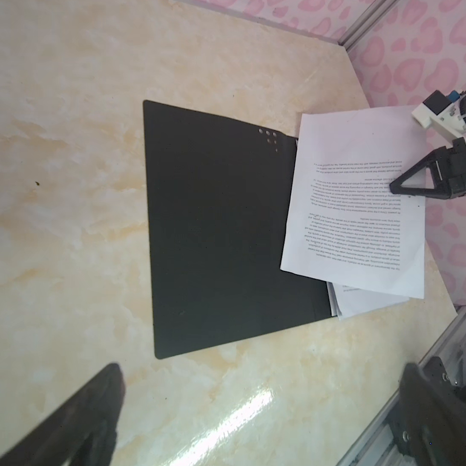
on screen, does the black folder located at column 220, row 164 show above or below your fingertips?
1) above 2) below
1
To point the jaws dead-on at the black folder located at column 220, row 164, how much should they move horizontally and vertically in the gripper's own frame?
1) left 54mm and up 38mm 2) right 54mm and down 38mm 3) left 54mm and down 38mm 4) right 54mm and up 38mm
3
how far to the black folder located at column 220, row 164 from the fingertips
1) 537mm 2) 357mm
2
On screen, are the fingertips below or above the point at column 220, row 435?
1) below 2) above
2
